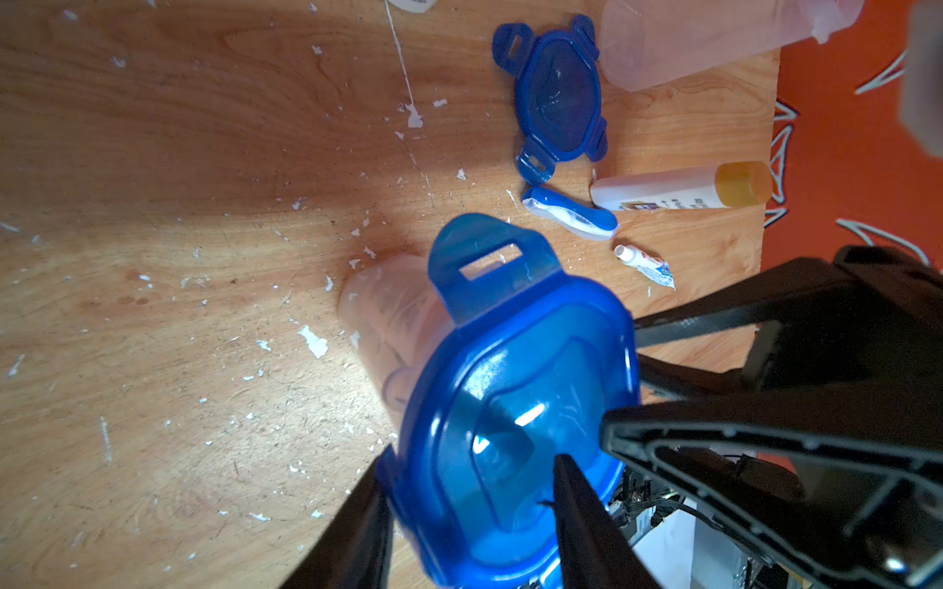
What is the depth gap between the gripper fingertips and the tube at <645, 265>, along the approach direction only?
Around 9.2 inches.
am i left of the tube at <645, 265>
Yes.
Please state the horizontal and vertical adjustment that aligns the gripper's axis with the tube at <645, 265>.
Right: 6.5 inches, then down: 1.7 inches.
